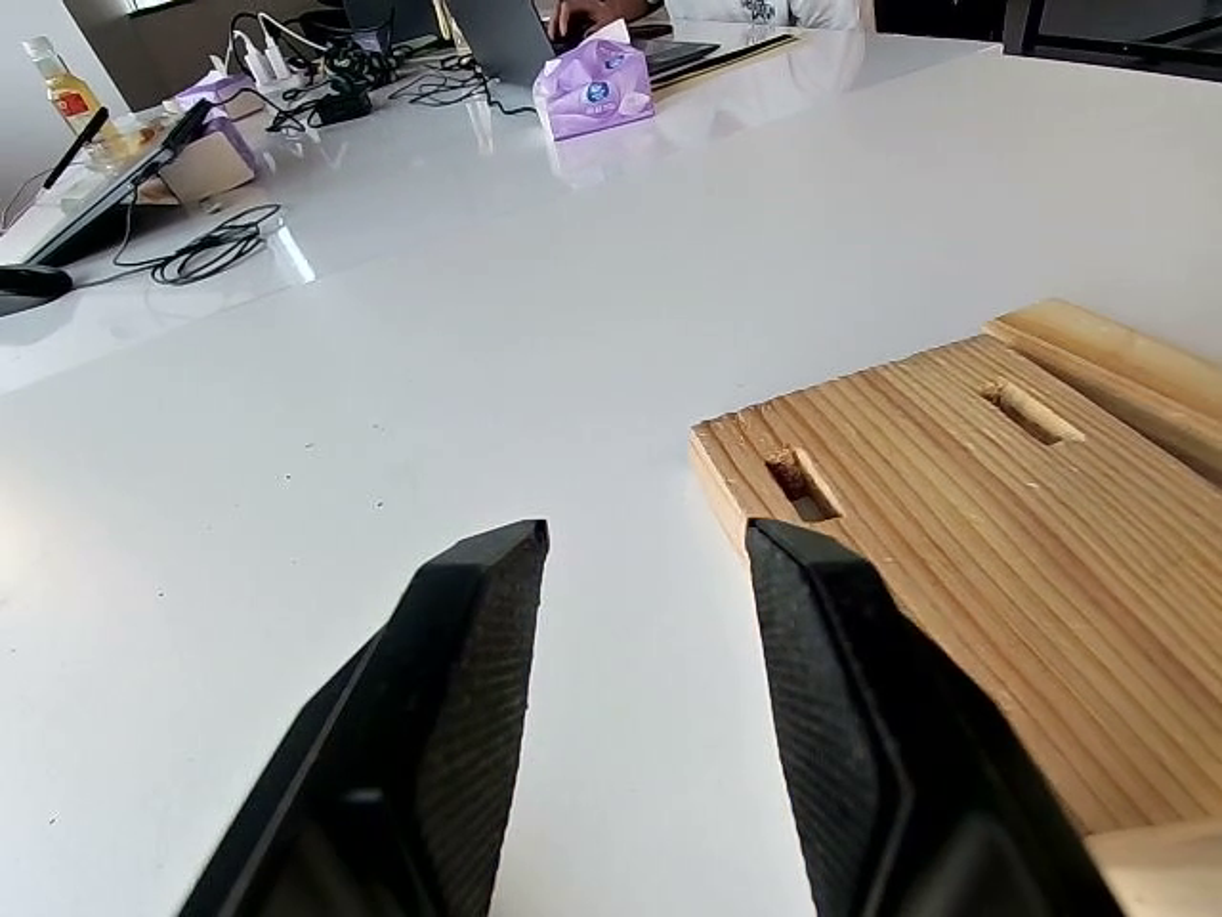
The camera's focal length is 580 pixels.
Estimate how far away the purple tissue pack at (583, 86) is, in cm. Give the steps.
Actual span ~ 12.1 cm
Edges: (535, 99), (646, 70)
Apparent span = sqrt((646 - 535)**2 + (99 - 70)**2) = 115 px
Distance from the camera = focal length * actual span / apparent span = 580 * 12.1 / 115 = 61.0 cm
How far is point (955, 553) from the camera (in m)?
0.174
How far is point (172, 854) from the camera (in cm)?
17.6
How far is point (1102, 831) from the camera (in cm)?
12.2
